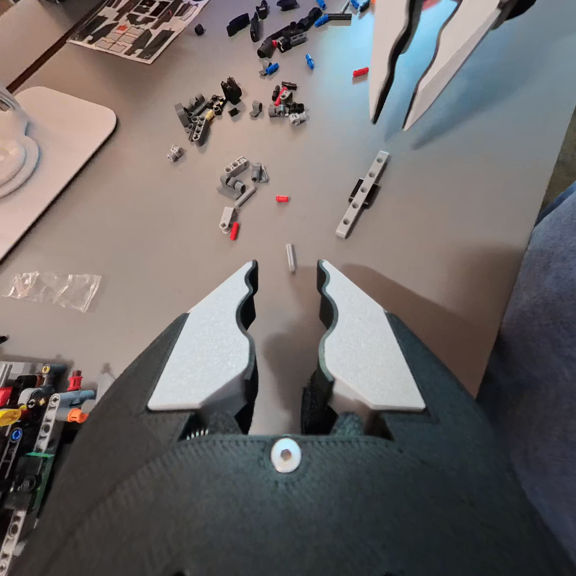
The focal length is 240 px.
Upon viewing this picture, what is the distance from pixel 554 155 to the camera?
19.0 centimetres

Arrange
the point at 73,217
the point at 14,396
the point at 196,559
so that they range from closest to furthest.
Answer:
the point at 196,559 < the point at 14,396 < the point at 73,217

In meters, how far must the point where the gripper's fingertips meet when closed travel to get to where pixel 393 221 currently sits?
0.098

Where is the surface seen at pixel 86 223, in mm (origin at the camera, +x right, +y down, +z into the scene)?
(-189, -60, 227)

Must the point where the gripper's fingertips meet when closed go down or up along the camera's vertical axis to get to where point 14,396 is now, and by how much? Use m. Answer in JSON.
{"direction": "down", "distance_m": 0.089}

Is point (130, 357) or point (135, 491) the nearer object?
point (135, 491)

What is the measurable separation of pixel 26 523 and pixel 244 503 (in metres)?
0.185

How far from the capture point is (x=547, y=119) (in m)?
0.200

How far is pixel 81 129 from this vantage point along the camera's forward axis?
264mm

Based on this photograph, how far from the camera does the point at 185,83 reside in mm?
272

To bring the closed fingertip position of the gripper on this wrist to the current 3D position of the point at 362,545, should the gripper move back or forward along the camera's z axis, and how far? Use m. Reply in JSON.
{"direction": "back", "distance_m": 0.113}

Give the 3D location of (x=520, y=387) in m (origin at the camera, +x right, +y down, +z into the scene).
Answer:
(0.133, 0.057, 0.138)

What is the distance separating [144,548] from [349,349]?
0.062 m

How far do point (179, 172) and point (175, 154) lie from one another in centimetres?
1.9

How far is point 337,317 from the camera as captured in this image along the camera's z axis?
0.091 m

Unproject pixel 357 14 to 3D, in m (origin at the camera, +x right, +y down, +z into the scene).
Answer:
(0.079, -0.309, 0.273)

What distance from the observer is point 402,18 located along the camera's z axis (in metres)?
0.147

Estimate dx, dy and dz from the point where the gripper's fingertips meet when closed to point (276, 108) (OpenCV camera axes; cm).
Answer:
(-1.2, -16.0, 8.4)

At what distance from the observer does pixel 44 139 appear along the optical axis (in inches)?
10.49

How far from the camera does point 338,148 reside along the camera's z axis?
0.716 ft

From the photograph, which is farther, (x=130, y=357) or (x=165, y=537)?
(x=130, y=357)

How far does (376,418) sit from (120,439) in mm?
61

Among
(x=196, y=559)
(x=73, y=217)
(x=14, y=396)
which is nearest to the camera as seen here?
(x=196, y=559)

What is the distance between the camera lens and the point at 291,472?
0.047m

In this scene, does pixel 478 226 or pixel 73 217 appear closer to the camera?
pixel 478 226

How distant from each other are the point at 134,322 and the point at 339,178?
0.206m
